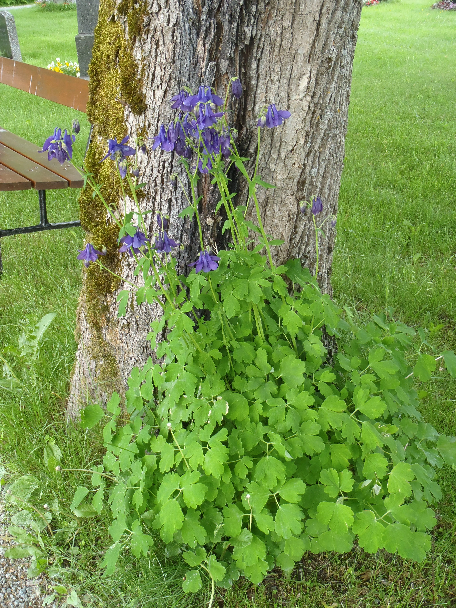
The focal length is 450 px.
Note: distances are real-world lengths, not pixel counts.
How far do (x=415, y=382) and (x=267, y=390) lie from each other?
1211mm

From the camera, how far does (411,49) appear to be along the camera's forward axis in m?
11.3

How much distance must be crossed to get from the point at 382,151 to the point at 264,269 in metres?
4.16

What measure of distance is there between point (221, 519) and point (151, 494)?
286mm

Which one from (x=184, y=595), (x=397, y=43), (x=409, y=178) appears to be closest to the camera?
(x=184, y=595)

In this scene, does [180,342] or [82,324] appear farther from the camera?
[82,324]

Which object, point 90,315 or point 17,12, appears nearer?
point 90,315

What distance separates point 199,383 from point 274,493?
461 millimetres

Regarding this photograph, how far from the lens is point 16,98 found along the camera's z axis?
7.57m

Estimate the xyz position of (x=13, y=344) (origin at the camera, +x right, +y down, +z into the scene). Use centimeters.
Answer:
(-124, 24, 261)

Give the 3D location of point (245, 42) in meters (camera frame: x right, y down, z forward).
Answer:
(0.06, -0.93, 1.62)

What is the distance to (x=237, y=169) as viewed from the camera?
182cm

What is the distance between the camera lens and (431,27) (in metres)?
14.8

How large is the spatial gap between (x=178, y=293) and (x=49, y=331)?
1.09m

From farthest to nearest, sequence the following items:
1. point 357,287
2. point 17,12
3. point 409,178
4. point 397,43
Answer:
point 17,12, point 397,43, point 409,178, point 357,287

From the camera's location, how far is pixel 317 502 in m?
1.55

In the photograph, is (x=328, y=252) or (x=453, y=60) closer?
(x=328, y=252)

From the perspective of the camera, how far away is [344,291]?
3.04m

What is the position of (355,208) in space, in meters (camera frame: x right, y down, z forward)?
(1.08, -0.81, 3.83)

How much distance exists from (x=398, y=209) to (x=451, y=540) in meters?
2.76

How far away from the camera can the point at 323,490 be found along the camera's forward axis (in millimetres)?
1544

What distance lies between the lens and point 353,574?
161 centimetres

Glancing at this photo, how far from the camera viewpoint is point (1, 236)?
3.35m
